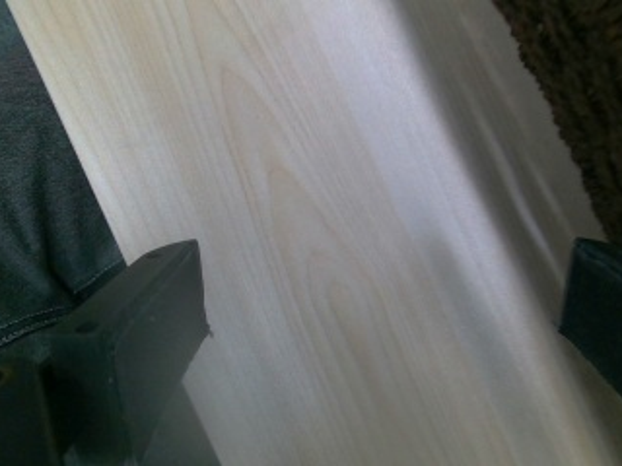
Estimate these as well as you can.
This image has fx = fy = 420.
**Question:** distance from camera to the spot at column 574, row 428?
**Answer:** Around 15.5 centimetres

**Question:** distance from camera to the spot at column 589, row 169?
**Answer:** Around 14.2 centimetres

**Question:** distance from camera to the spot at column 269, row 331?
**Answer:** Around 17.0 centimetres

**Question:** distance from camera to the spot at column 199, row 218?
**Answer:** Around 17.2 centimetres

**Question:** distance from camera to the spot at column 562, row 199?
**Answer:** Around 15.1 centimetres

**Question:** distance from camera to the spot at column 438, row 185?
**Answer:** Around 15.8 centimetres

